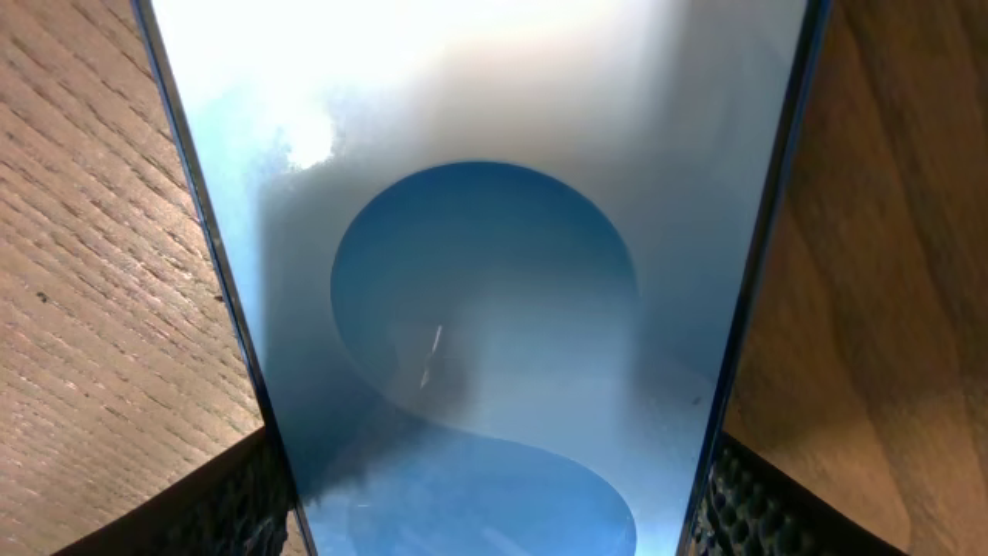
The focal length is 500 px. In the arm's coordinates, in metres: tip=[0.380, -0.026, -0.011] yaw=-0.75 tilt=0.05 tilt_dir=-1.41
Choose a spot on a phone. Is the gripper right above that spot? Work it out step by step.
Phone: at (485, 169)
Where the gripper would land: (492, 456)
Error right in the picture: about -0.001 m
Error up in the picture: about 0.057 m
Picture right, in the arm's axes = (cos(yaw), sin(yaw)) = (cos(-0.75), sin(-0.75)) = (0.732, -0.682)
Picture up, in the arm's axes = (-sin(yaw), cos(yaw)) = (0.682, 0.732)
Move = error right * picture right + error up * picture up = -0.001 * (0.732, -0.682) + 0.057 * (0.682, 0.732) = (0.038, 0.042) m
Target = tip + move = (0.380, -0.026) + (0.038, 0.042) = (0.418, 0.016) m
Distance to move = sqrt(0.038^2 + 0.042^2) = 0.057 m
Lined up (within 0.02 m)? 0.057 >= 0.02, so no
